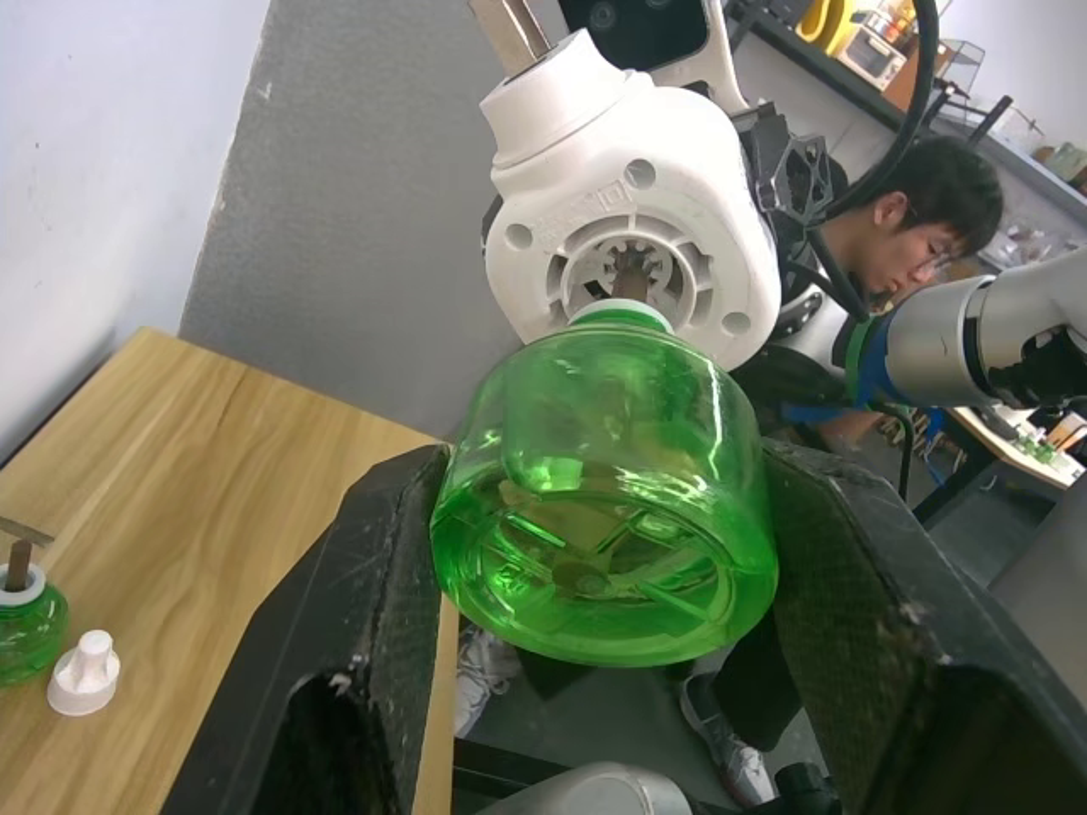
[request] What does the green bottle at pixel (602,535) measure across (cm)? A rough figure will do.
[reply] approx. 4 centimeters
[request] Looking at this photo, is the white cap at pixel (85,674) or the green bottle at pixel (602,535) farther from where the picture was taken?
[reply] the white cap
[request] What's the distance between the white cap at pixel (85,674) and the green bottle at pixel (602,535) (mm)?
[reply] approx. 319 millimeters
